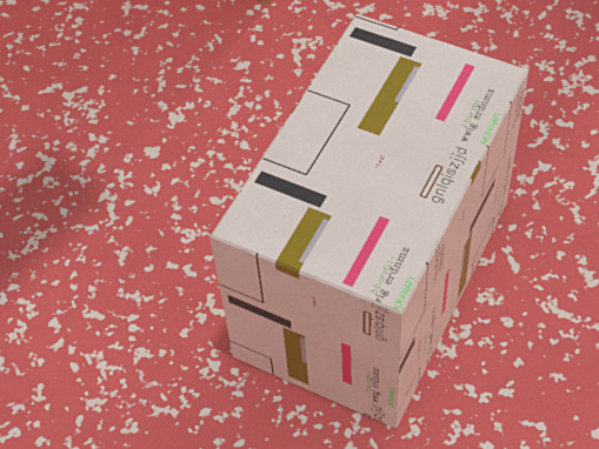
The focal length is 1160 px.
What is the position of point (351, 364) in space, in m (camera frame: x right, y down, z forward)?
(0.018, 0.049, 0.407)

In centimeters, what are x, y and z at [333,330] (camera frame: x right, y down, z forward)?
(1.2, 3.6, 39.3)

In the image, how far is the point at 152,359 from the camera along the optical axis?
1.486 ft

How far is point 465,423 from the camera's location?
0.43 metres

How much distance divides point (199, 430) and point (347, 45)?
0.15 m

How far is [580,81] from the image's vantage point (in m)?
0.52

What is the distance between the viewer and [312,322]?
0.40 meters

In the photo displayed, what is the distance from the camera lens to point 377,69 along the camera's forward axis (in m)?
0.42

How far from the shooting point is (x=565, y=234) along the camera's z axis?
477mm

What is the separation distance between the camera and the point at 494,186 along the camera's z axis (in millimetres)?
441

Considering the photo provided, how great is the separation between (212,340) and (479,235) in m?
0.11

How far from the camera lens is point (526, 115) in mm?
513

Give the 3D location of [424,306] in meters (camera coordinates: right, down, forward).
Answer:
(0.042, 0.028, 0.393)

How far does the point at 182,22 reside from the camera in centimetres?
55.6
